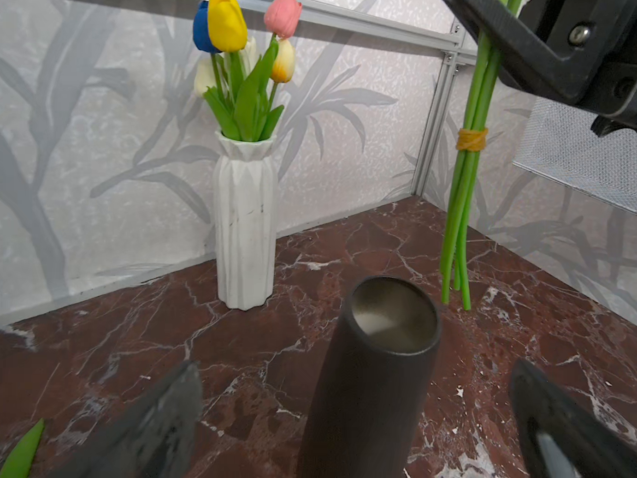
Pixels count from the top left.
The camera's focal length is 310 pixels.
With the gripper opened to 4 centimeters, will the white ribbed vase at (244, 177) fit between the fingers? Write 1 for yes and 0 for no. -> 0
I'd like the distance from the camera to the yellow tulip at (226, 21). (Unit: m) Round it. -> 0.26 meters
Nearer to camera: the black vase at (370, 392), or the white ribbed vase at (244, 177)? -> The black vase
